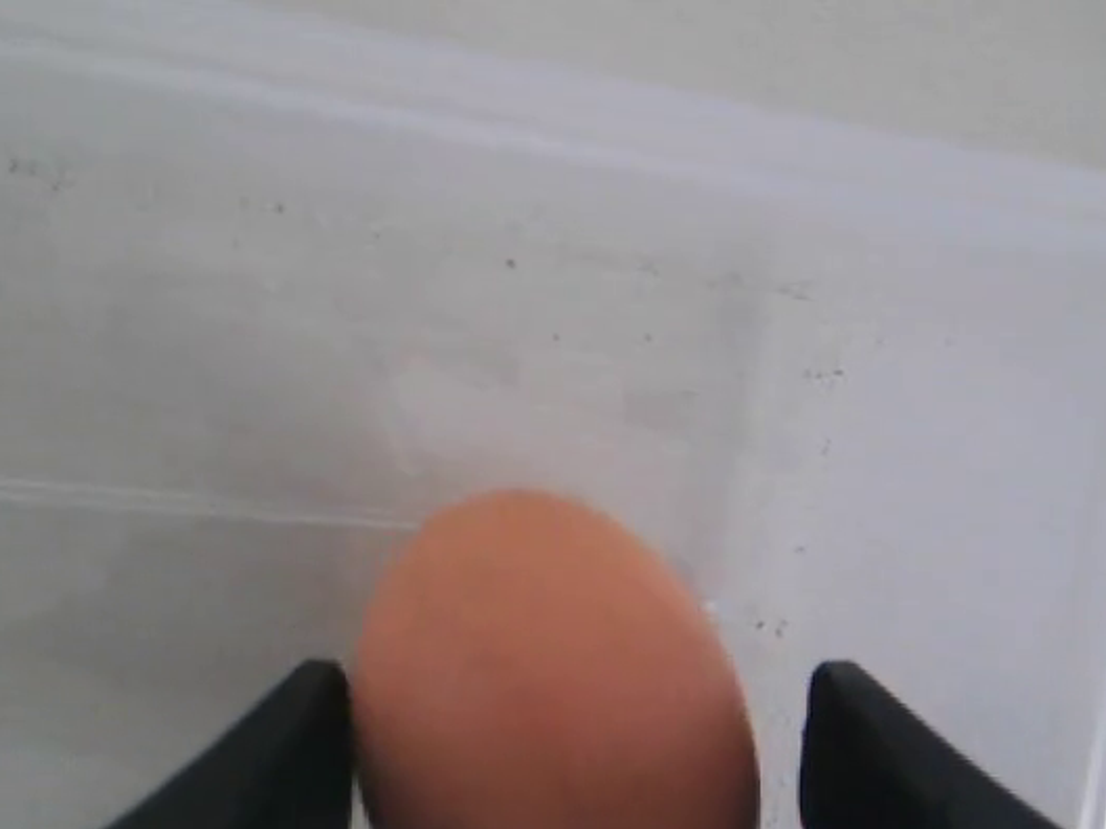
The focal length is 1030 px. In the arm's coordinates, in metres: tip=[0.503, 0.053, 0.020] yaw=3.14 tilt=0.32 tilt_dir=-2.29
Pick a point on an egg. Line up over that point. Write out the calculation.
Egg: at (558, 746)
Where the gripper would land: (589, 732)
Error right in the picture ≈ -0.008 m
Error up in the picture ≈ 0.008 m
Picture right, in the arm's axes = (cos(yaw), sin(yaw)) = (cos(3.14), sin(3.14)) = (-1.000, 0.002)
Picture up, in the arm's axes = (-sin(yaw), cos(yaw)) = (-0.002, -1.000)
Move = error right × picture right + error up × picture up = -0.008 × (-1.000, 0.002) + 0.008 × (-0.002, -1.000) = (0.008, -0.008) m
New position = tip + move = (0.503, 0.053) + (0.008, -0.008) = (0.511, 0.045) m
Distance to move = √(0.008² + (-0.008)²) = 0.011 m
Lined up already (within 0.02 m)? 0.011 < 0.02, so yes
